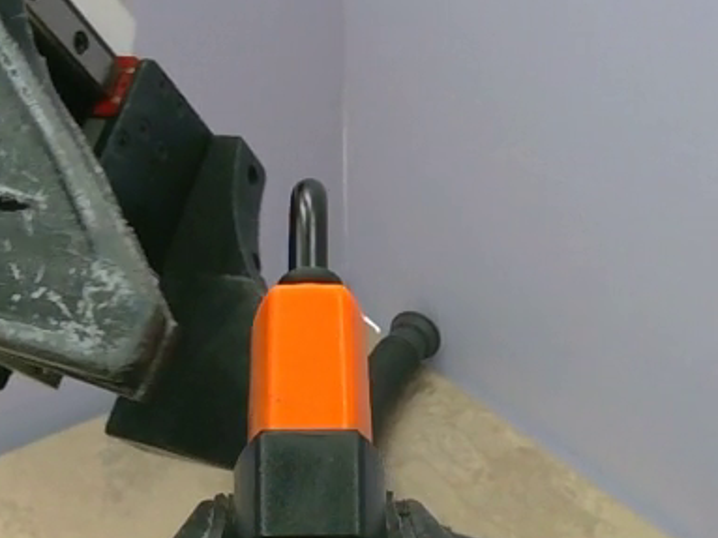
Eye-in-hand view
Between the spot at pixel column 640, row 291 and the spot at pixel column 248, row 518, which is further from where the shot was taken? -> I think the spot at pixel column 640, row 291.
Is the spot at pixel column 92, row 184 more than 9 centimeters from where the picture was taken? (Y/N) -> Y
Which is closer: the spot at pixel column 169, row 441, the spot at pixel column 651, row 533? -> The spot at pixel column 169, row 441 is nearer.
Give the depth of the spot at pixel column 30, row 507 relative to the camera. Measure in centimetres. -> It's about 66.1 centimeters away.
